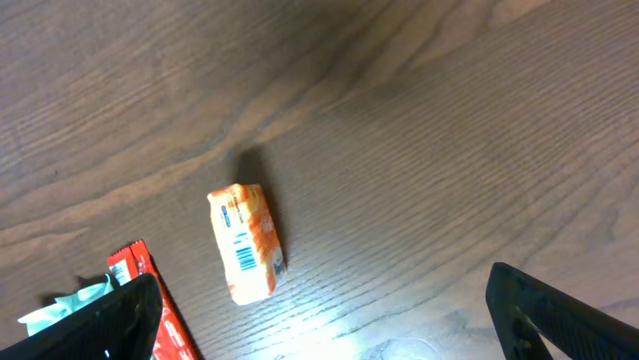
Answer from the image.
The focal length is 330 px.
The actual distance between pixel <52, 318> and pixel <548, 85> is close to 42cm.
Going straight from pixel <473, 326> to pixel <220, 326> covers 20cm.
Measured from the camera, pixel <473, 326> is 24cm away.
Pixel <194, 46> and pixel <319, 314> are 24cm apart.
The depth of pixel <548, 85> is 24cm.
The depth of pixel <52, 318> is 25cm.
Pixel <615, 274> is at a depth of 23cm.
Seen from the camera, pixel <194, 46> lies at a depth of 26cm.
